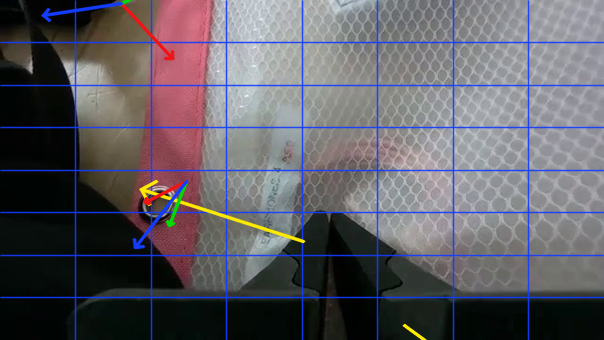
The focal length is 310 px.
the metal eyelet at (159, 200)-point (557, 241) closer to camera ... point (557, 241)
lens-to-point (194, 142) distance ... 12.0 centimetres
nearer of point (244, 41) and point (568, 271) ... point (568, 271)
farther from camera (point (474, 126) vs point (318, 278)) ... point (474, 126)
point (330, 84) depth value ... 11.7 centimetres
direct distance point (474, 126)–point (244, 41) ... 9.5 centimetres
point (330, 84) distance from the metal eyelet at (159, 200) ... 7.9 centimetres
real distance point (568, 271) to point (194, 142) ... 13.3 centimetres
